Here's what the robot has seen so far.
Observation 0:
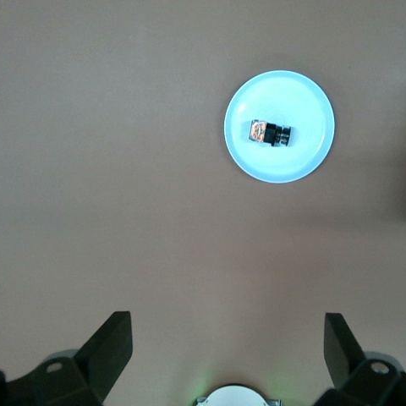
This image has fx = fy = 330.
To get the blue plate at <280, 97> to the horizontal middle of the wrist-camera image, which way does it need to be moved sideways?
left
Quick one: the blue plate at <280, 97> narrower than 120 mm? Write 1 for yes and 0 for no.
0
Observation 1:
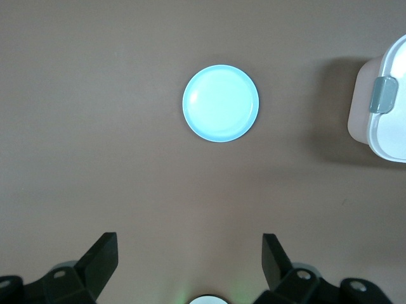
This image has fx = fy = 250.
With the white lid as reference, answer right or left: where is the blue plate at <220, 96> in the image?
left
